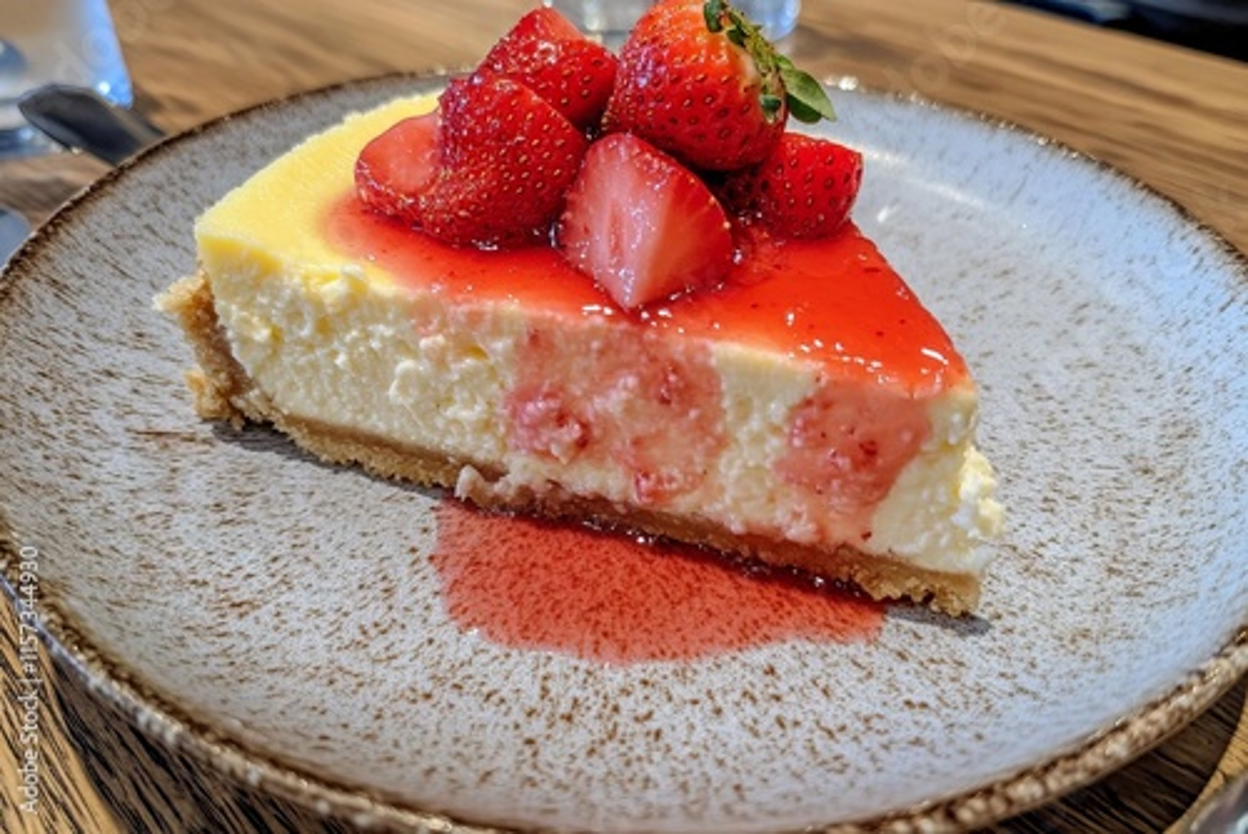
Input: What's the difference between how far the cheesecake cream filling at x=472, y=375 is and how far the spot at pixel x=707, y=695 is from the camera, in millimetres? Digits only.
Output: 32
Input: Can you tell how far the slice of cheesecake at x=602, y=383 is from the camera, in millimetres? Digits only.
Output: 233
Input: Camera distance of the spot at pixel x=775, y=475, in millimetres? Digits only.
Output: 233
